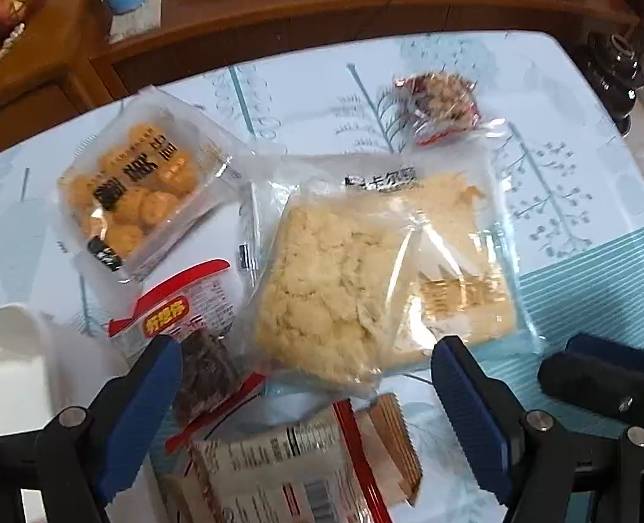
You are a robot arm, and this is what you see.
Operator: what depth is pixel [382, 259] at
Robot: 158 mm
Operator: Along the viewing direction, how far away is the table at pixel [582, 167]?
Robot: 235 mm
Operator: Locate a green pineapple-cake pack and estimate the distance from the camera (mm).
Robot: The camera can't see the green pineapple-cake pack from here.
